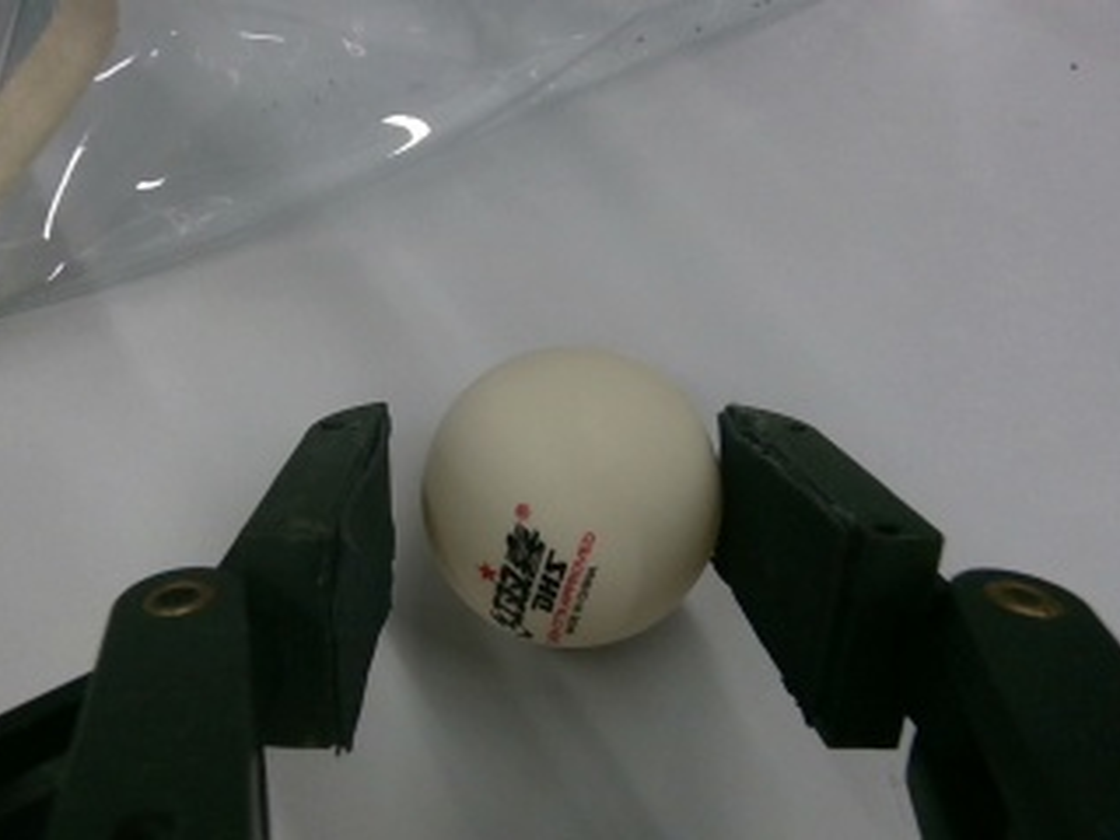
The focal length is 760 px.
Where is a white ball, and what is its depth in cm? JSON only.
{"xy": [572, 474], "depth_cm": 7.6}
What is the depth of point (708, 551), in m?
0.087
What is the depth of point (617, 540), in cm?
7.6
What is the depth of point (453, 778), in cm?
10.4
